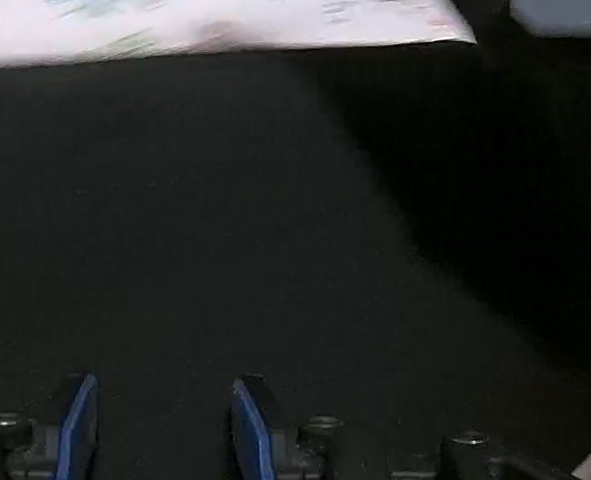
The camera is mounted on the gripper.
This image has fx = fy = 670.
[request] How far away does the spot at (306,473) sit from the point where this was shot, in inches? Roughly is fine.
[reply] 4in
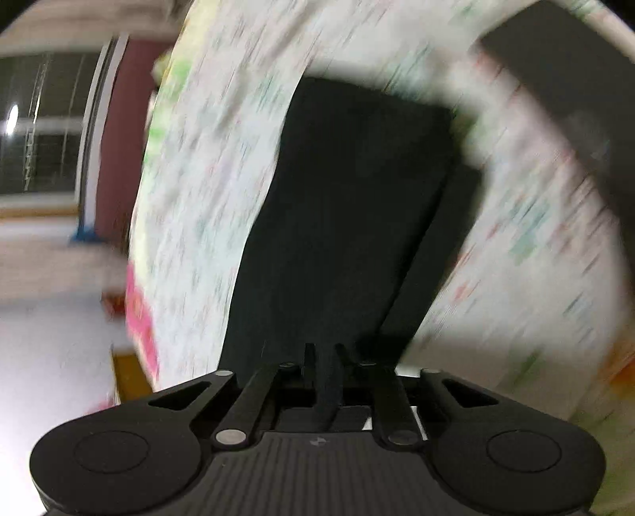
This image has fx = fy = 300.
[request] How far away does the spot at (175,289) sit from the point where this was shot, in inches? Roughly is fine.
[reply] 19in
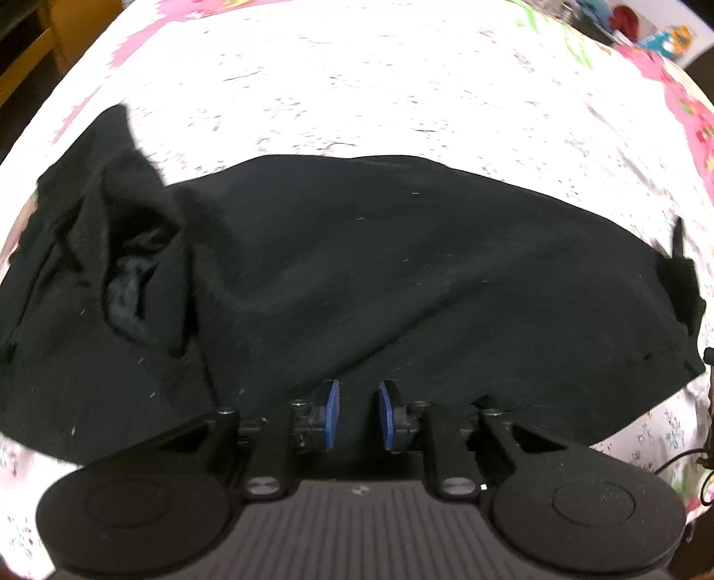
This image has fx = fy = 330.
[request] How far away does the spot at (523,55) sit from the point where this was shot, in inches? Roughly is fine.
[reply] 14in
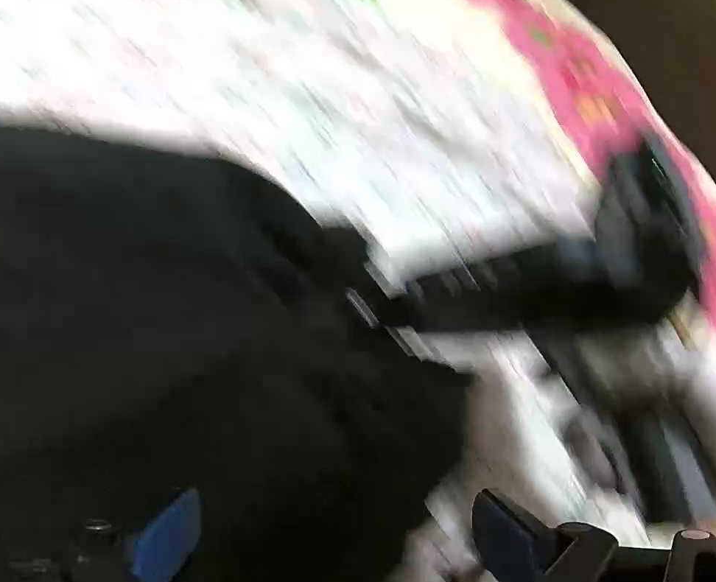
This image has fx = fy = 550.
[request] How far away does the spot at (308,95) sit from the point where this was shot, in inches? Roughly is fine.
[reply] 19in
